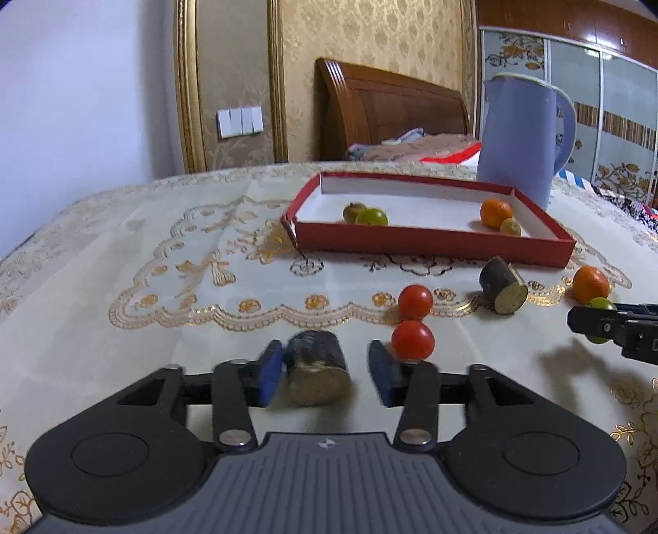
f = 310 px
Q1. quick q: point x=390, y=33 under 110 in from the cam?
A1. Yes

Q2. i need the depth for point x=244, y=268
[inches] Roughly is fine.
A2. 11

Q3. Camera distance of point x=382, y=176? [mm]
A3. 448

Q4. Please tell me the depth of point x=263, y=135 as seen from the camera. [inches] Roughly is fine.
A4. 40

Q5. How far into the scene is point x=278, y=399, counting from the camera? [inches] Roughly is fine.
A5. 7

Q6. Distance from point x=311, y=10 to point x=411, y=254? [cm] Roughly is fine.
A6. 131

